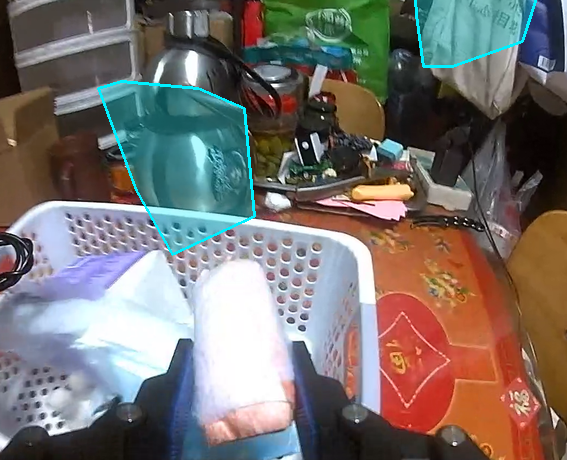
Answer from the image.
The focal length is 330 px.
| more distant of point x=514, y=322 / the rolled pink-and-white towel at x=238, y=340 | point x=514, y=322 |
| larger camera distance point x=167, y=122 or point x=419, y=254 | point x=419, y=254 |
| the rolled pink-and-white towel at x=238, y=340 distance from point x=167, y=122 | 31.6cm |
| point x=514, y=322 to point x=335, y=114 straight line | 48.1cm |
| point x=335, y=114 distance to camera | 62.6cm |
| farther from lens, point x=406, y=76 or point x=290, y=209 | point x=406, y=76 |
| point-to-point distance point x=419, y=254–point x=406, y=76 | 72.2cm |
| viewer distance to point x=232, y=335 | 11.1cm |
